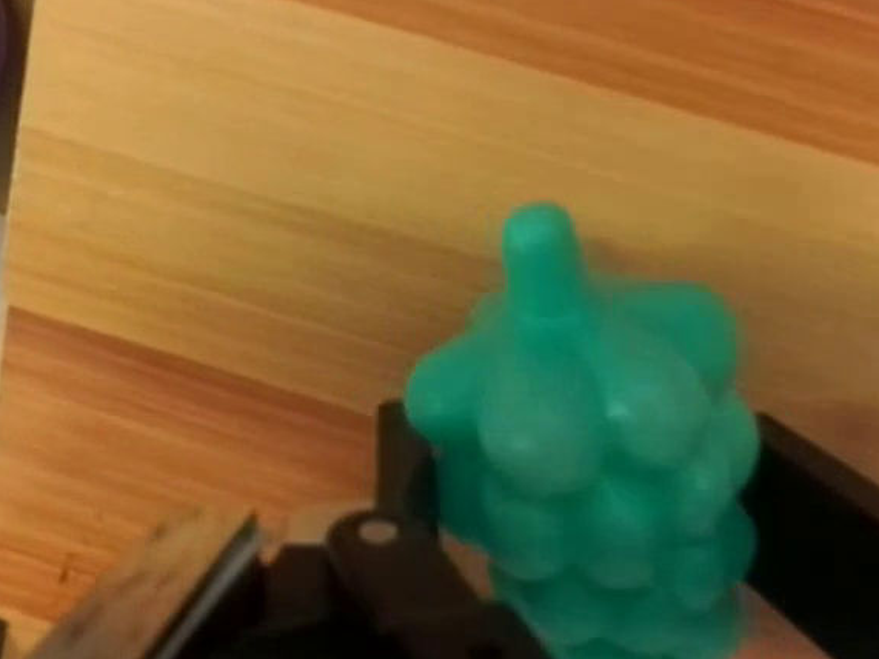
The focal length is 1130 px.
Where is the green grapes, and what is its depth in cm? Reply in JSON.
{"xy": [607, 464], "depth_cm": 14.0}
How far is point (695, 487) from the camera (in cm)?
14.0
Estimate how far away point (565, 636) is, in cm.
14.8
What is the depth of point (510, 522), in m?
0.142
